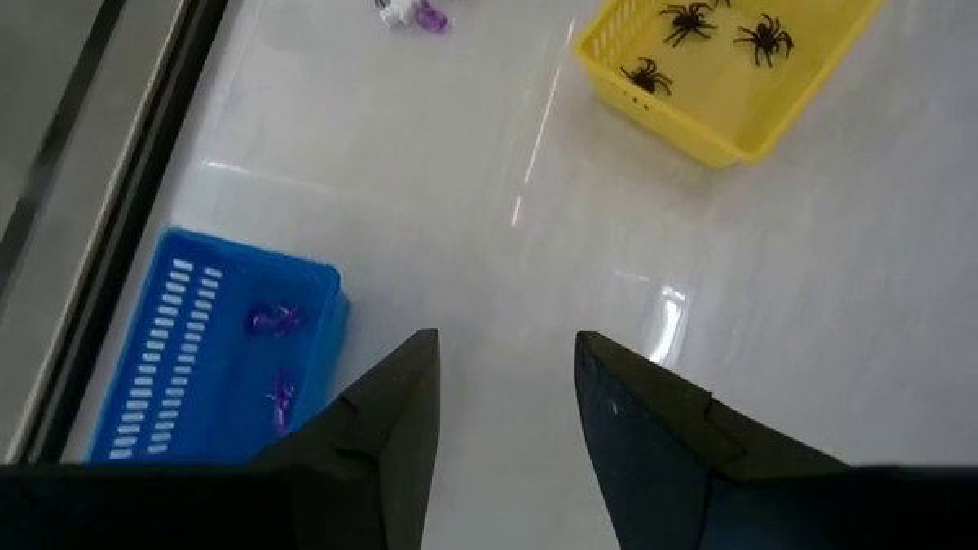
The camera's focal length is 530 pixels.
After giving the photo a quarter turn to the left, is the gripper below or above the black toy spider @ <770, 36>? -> below
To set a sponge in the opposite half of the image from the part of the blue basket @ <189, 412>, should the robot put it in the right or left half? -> right
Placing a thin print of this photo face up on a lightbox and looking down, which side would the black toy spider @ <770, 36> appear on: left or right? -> right
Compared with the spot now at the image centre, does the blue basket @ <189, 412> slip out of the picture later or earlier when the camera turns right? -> earlier
